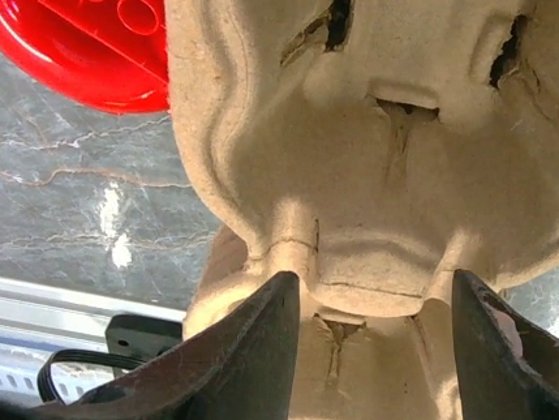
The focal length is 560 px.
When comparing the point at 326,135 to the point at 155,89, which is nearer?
the point at 326,135

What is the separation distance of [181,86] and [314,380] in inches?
5.66

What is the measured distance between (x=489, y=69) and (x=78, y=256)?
234mm

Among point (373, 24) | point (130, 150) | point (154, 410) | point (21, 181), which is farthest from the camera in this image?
point (21, 181)

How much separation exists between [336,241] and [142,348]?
0.23 m

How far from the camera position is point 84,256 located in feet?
1.00

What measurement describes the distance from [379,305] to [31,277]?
233 mm

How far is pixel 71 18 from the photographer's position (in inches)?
7.25

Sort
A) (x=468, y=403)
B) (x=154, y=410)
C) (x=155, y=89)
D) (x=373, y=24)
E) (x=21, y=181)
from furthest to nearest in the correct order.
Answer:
(x=21, y=181), (x=155, y=89), (x=373, y=24), (x=468, y=403), (x=154, y=410)

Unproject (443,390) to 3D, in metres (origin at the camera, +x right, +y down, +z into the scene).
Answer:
(0.057, 0.062, 0.187)

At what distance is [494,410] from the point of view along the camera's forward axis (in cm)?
8.7

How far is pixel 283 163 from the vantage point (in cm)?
15.0

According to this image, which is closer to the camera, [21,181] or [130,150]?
[130,150]

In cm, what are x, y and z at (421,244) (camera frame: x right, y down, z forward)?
(3.7, 0.9, 14.2)

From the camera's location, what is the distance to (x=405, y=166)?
152mm

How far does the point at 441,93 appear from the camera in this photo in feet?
0.50

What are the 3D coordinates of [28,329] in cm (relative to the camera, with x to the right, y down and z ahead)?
(-14.7, 7.1, 36.6)

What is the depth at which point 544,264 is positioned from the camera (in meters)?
0.13

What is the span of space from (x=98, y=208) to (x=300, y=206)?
6.15 inches

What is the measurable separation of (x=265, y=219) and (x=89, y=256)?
0.18 metres

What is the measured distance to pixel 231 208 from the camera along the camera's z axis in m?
0.14

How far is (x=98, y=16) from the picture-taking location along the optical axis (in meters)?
0.18

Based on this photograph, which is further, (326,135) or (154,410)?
(326,135)
